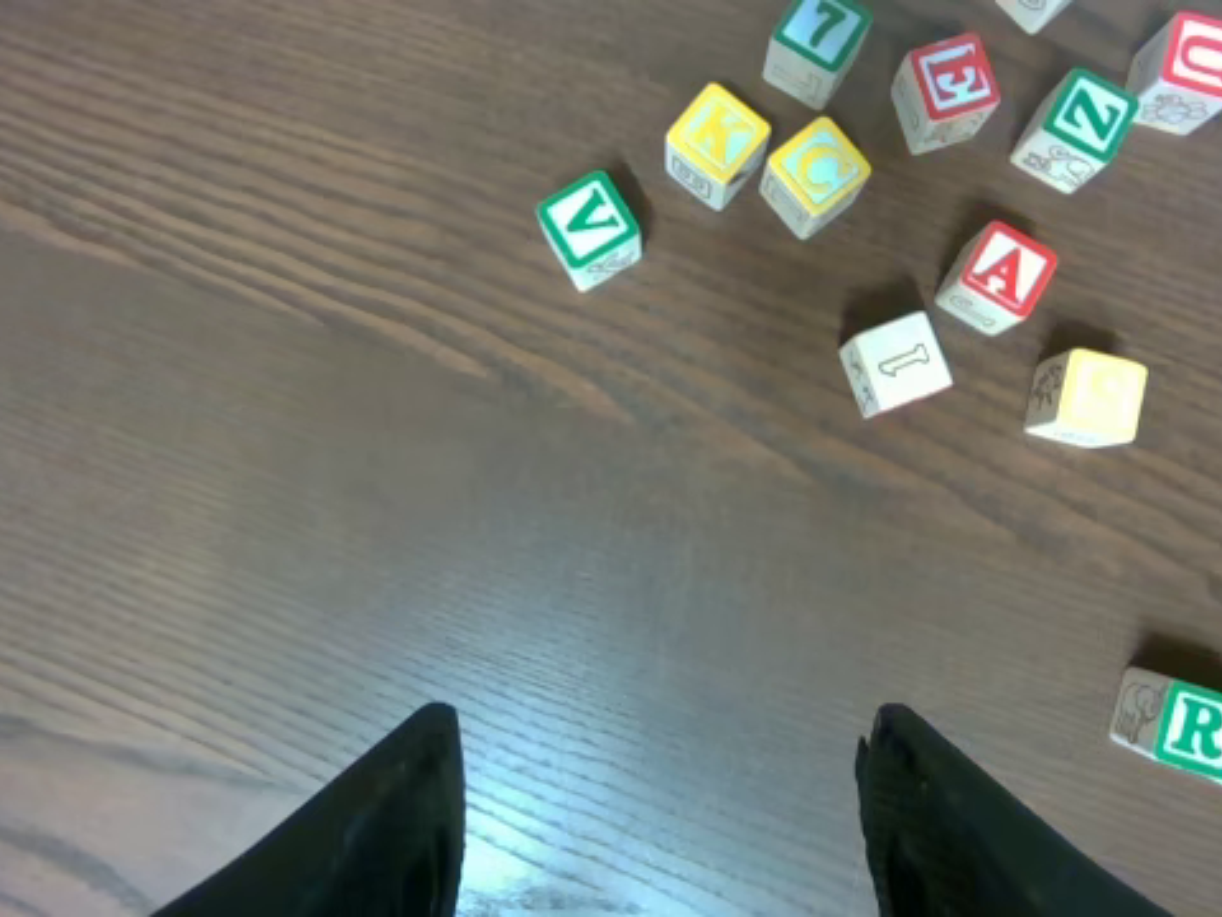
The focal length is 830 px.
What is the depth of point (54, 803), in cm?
33.0
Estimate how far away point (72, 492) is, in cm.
33.9
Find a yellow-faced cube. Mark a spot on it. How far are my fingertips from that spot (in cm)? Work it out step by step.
Where the fingertips would meet: at (647, 752), depth ≈ 9.5 cm
Yellow-faced cube: at (1088, 393), depth ≈ 30.6 cm
Forward = object depth - fingertip depth = 30.6 - 9.5 = 21.1 cm
Right of the fingertips ≈ 16.2 cm
Down from the fingertips ≈ -5.8 cm
Total distance = sqrt(forward^2 + right^2 + down^2) = sqrt(21.1^2 + 16.2^2 + (-5.8)^2) = 27.2 cm
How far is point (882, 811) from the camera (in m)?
0.088
